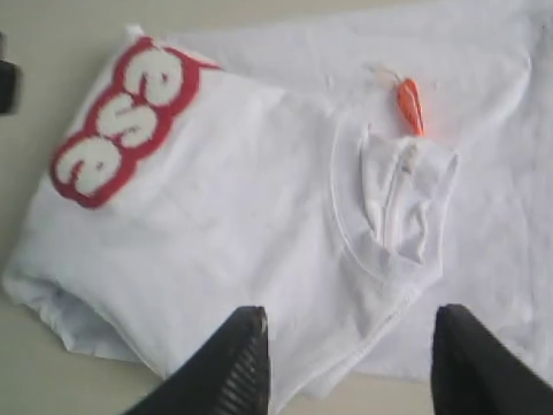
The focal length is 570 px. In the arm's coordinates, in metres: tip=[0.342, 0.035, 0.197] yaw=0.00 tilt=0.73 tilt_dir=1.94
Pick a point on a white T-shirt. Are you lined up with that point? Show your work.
White T-shirt: at (205, 191)
Where the gripper would land if lowered straight down: (458, 367)
Gap right in the image: about -0.168 m
Gap up in the image: about 0.114 m
Image right, in the arm's axes = (cos(yaw), sin(yaw)) = (cos(0.00), sin(0.00)) = (1.000, 0.000)
Image up, in the arm's axes = (-sin(yaw), cos(yaw)) = (0.000, 1.000)
Move = gap right * image right + gap up * image up = -0.168 * (1.000, 0.000) + 0.114 * (0.000, 1.000) = (-0.168, 0.114) m
Goal = tip + move = (0.342, 0.035) + (-0.168, 0.114) = (0.174, 0.149) m
Distance to move = sqrt((-0.168)^2 + 0.114^2) = 0.203 m
Lined up (within 0.02 m)? 0.203 >= 0.02, so no
